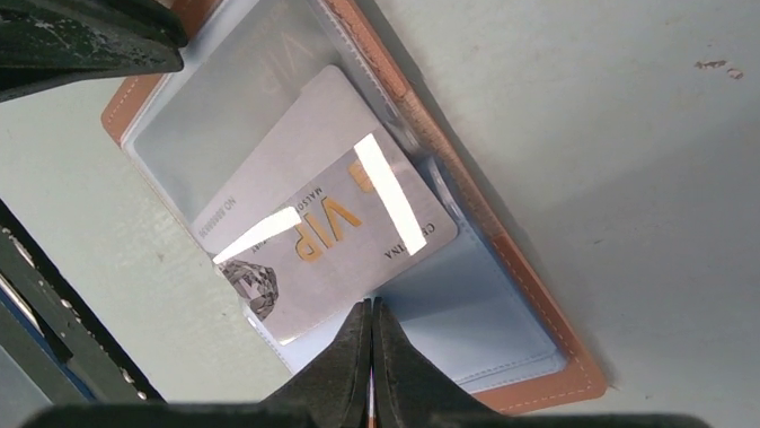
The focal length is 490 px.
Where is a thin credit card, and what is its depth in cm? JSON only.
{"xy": [307, 272], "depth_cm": 15.5}
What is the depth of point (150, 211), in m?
0.195
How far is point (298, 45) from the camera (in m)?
0.126
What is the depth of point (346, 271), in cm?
14.8
